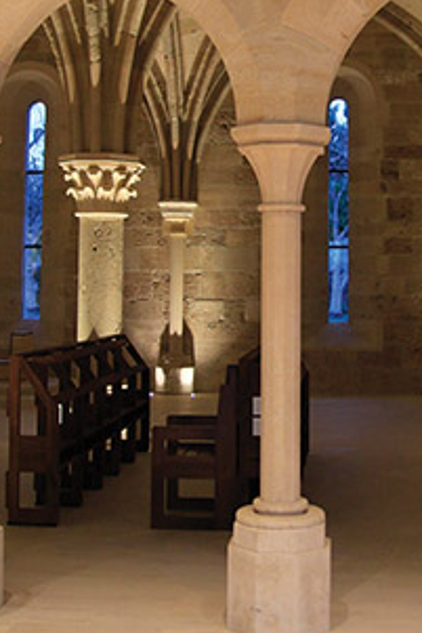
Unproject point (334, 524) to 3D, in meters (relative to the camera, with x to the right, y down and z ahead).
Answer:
(0.66, 1.09, 5.91)

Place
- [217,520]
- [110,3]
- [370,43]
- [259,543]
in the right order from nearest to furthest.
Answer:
[259,543], [217,520], [110,3], [370,43]

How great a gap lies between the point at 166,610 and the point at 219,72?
28.8 feet

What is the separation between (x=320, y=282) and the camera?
41.5 ft

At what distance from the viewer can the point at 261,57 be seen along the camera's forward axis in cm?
422

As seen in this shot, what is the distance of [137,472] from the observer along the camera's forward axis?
24.8 feet

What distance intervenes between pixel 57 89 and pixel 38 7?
8.54 metres

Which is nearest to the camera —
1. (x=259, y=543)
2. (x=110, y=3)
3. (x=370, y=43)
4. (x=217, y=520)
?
(x=259, y=543)

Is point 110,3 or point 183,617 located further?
point 110,3

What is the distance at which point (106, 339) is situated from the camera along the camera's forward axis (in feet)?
25.9

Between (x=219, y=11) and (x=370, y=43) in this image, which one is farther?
(x=370, y=43)

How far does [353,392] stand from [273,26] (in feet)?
28.1

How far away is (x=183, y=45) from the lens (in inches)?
462

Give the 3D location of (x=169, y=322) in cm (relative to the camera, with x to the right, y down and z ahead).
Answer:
(-48, 6, 1287)

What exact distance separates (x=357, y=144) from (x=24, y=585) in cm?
857

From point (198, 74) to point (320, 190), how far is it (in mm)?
1950

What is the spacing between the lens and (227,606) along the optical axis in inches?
169

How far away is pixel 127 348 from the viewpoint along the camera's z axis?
803cm

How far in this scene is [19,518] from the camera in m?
6.00

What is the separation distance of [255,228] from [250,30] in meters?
8.63

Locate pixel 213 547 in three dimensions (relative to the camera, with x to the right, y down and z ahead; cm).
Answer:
(2, 110, 546)

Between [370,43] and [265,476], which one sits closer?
[265,476]

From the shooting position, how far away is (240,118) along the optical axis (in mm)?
4288
